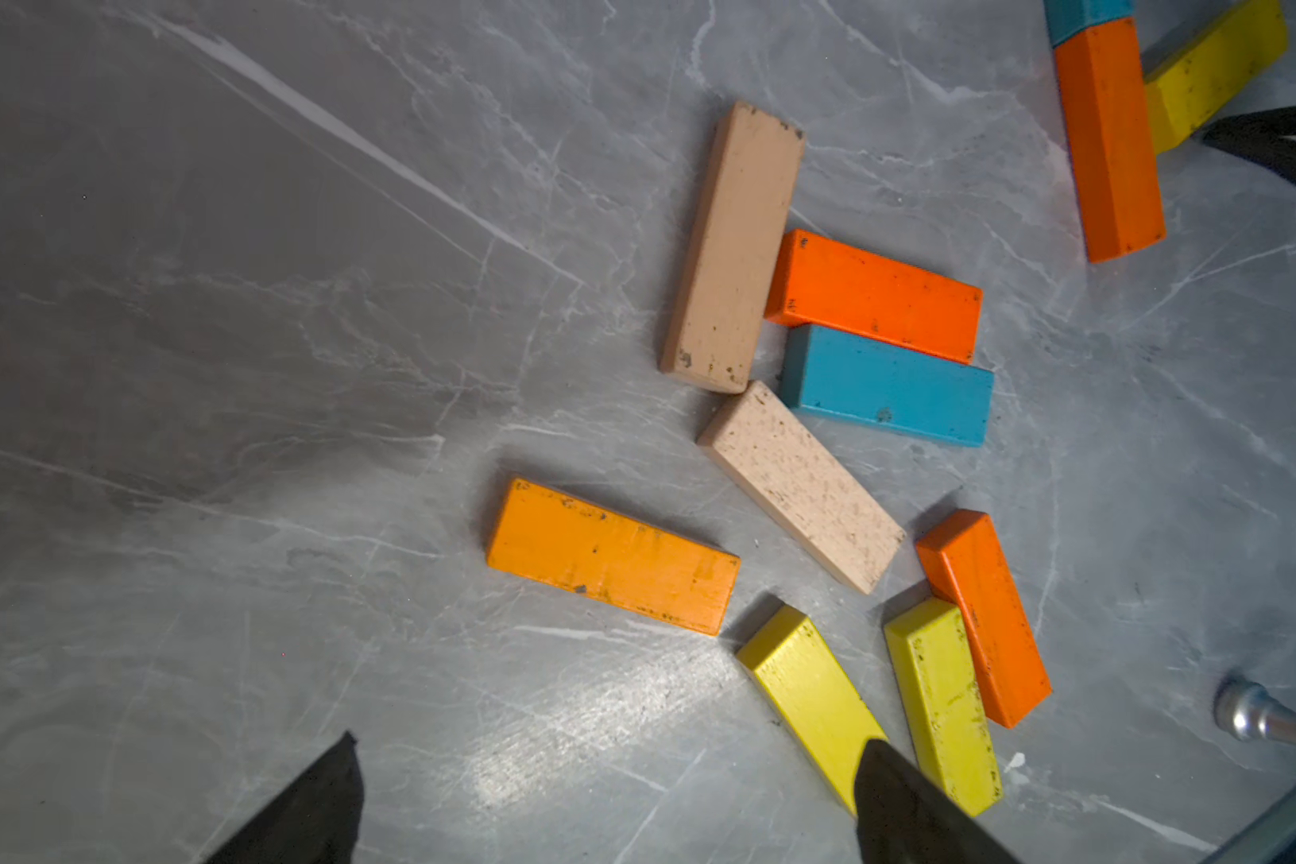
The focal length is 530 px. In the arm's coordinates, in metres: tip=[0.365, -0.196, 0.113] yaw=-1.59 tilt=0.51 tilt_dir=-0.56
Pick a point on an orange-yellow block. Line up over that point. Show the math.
Orange-yellow block: pixel (569, 544)
Where the gripper would land: (539, 612)
Error right in the picture ≈ 0.008 m
Error up in the picture ≈ 0.024 m
Picture right, in the arm's axes = (cos(yaw), sin(yaw)) = (cos(-1.59), sin(-1.59)) = (-0.019, -1.000)
Picture up, in the arm's axes = (-sin(yaw), cos(yaw)) = (1.000, -0.019)
Move = error right × picture right + error up × picture up = 0.008 × (-0.019, -1.000) + 0.024 × (1.000, -0.019) = (0.024, -0.008) m
Goal = tip + move = (0.365, -0.196) + (0.024, -0.008) = (0.389, -0.204) m
Distance to move = √(0.024² + (-0.008)²) = 0.025 m
Lined up to begin with (within 0.02 m)? 0.025 ≥ 0.02, so no
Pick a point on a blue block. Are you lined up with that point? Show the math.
Blue block: pixel (855, 379)
Where the gripper would land: (539, 612)
Error right in the picture ≈ 0.117 m
Error up in the picture ≈ 0.077 m
Picture right, in the arm's axes = (cos(yaw), sin(yaw)) = (cos(-1.59), sin(-1.59)) = (-0.019, -1.000)
Picture up, in the arm's axes = (-sin(yaw), cos(yaw)) = (1.000, -0.019)
Move = error right × picture right + error up × picture up = 0.117 × (-0.019, -1.000) + 0.077 × (1.000, -0.019) = (0.075, -0.118) m
Goal = tip + move = (0.365, -0.196) + (0.075, -0.118) = (0.440, -0.314) m
Distance to move = √(0.075² + (-0.118)²) = 0.140 m
Lined up (within 0.02 m)? 0.140 ≥ 0.02, so no
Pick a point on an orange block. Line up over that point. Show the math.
Orange block: pixel (961, 554)
Where the gripper would land: (539, 612)
Error right in the picture ≈ 0.171 m
Error up in the picture ≈ 0.012 m
Picture right, in the arm's axes = (cos(yaw), sin(yaw)) = (cos(-1.59), sin(-1.59)) = (-0.019, -1.000)
Picture up, in the arm's axes = (-sin(yaw), cos(yaw)) = (1.000, -0.019)
Move = error right × picture right + error up × picture up = 0.171 × (-0.019, -1.000) + 0.012 × (1.000, -0.019) = (0.009, -0.171) m
Goal = tip + move = (0.365, -0.196) + (0.009, -0.171) = (0.374, -0.367) m
Distance to move = √(0.009² + (-0.171)²) = 0.171 m
Lined up to begin with (within 0.02 m)? 0.171 ≥ 0.02, so no
